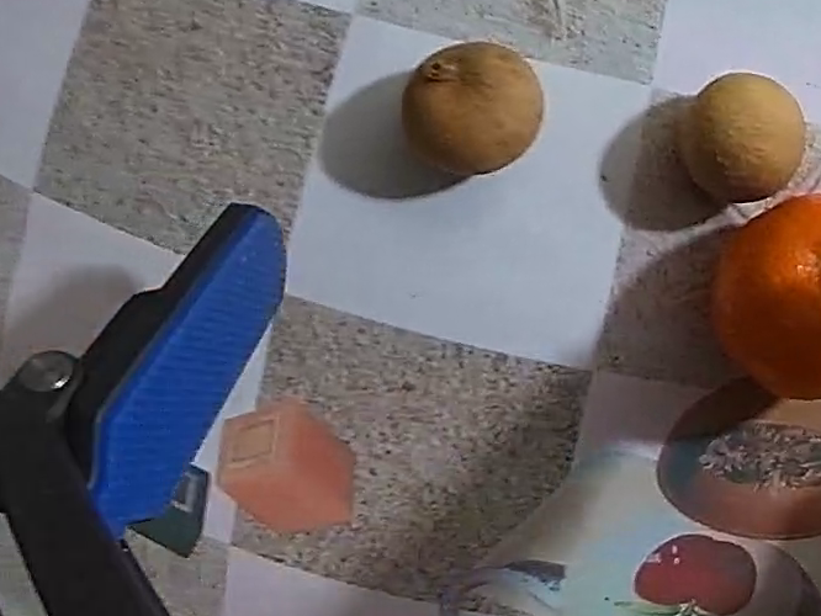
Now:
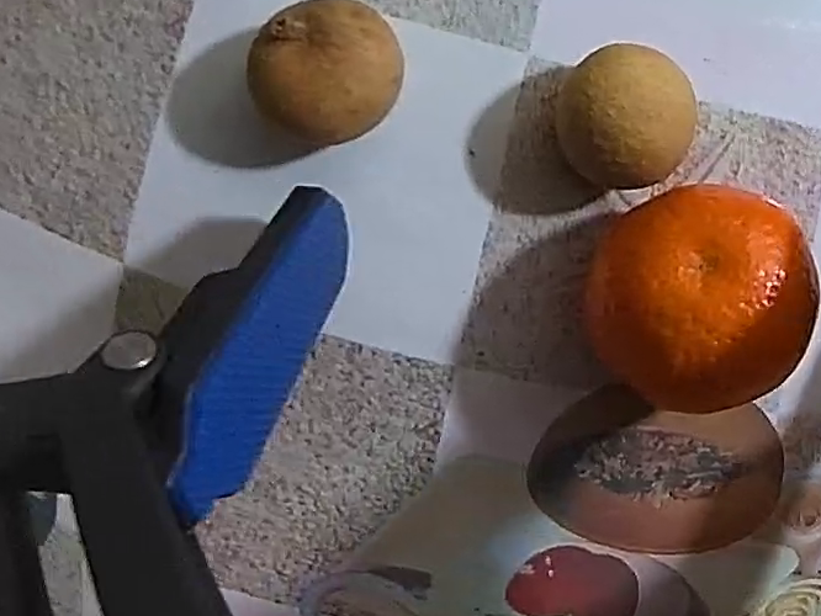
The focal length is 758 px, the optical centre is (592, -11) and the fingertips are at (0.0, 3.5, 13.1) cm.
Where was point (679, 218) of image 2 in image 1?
[796, 222]
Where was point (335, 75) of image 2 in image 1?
[489, 111]
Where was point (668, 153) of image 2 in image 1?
[783, 167]
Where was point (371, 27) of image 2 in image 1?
[517, 68]
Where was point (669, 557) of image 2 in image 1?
[785, 542]
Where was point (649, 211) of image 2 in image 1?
[766, 220]
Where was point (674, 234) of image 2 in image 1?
[792, 236]
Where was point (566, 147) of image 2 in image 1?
[691, 166]
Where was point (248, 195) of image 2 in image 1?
[399, 224]
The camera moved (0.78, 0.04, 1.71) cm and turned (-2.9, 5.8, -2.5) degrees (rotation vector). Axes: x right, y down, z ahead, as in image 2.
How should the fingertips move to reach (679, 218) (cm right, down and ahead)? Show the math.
Same point in image 1: (796, 222)
Lens distortion: too large to triangulate
Depth ≈ 11.6 cm
Right of the camera = (x - centre x) × depth / focal length = (679 - 592) × 11.6 / 758 = 1.3 cm
Down from the camera = (y - centre y) × depth / focal length = (218 - (-11)) × 11.6 / 758 = 3.5 cm
Offset = (right, down, depth) - fingertips = (1.3, 3.5, 11.6) - (0.0, 3.5, 13.1) = (1.3, 0.0, -1.5) cm
Between the fingers? yes
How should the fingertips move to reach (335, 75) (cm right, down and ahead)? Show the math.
Same point in image 1: (489, 111)
Lens distortion: too large to triangulate
Depth ≈ 11.5 cm
Right of the camera ≈ -4.1 cm
Down from the camera ≈ 1.4 cm
Offset = (right, down, depth) - fingertips = (-4.1, 1.4, 11.5) - (0.0, 3.5, 13.1) = (-4.1, -2.1, -1.6) cm
Between the fingers? no
